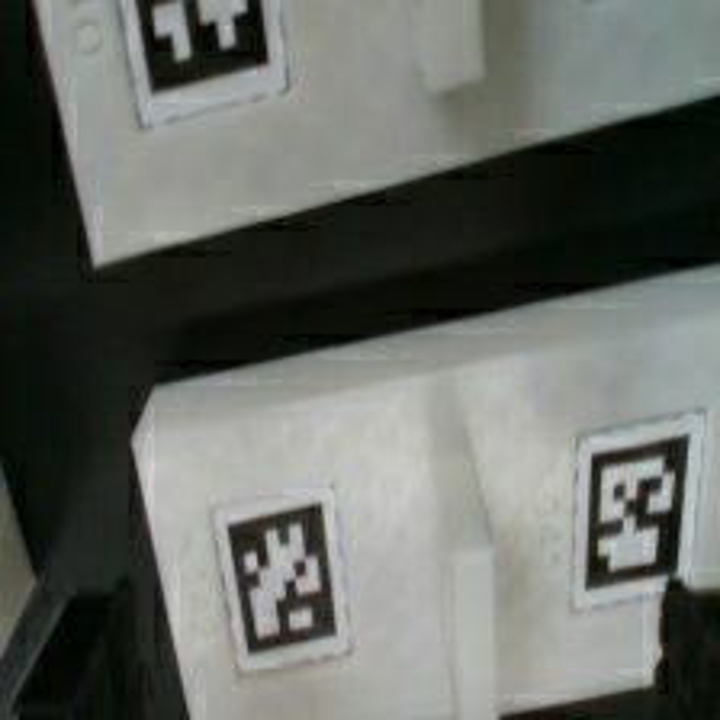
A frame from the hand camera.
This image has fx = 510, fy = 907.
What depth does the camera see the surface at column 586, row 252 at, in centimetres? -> The surface at column 586, row 252 sits about 10.5 centimetres away.
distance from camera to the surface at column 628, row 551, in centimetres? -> It's roughly 11.0 centimetres from the lens.
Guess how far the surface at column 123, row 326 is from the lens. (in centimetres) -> The surface at column 123, row 326 sits about 10.7 centimetres away.
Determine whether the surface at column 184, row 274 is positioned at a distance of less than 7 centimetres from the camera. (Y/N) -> N.
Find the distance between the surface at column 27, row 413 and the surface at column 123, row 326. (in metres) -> That's roughly 0.026 metres.
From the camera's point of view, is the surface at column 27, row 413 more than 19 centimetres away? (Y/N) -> N.
